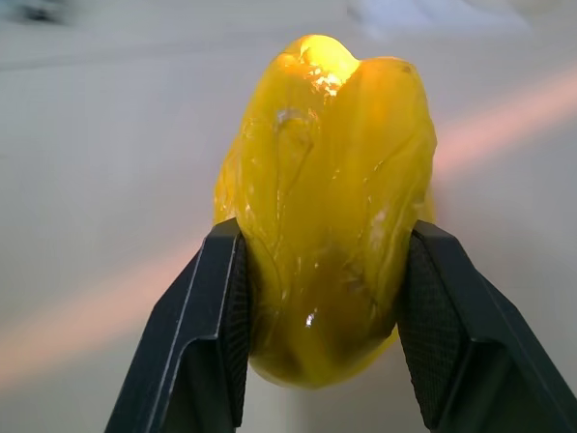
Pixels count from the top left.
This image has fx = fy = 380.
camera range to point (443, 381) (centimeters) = 7
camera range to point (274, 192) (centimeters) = 8
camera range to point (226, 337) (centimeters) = 6
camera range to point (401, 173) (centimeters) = 8
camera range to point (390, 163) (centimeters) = 8
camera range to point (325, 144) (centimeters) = 8
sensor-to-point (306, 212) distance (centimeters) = 8
